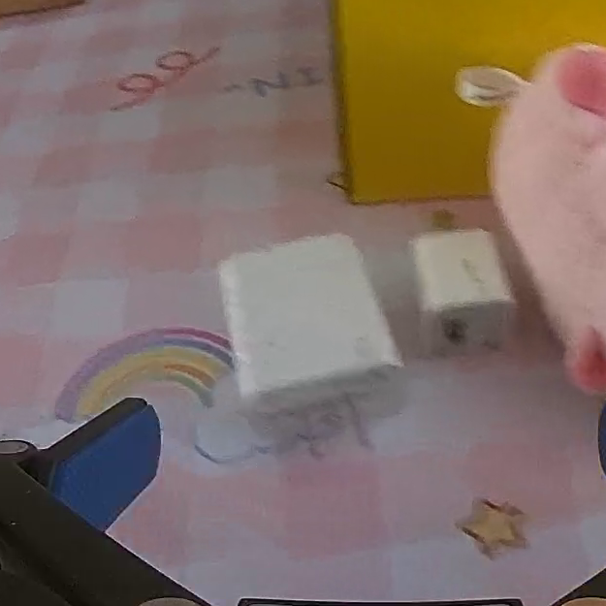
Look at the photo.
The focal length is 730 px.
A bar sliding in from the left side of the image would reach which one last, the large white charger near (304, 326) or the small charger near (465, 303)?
The small charger.

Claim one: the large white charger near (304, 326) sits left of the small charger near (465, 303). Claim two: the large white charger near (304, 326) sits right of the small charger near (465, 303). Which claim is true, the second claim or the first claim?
The first claim.

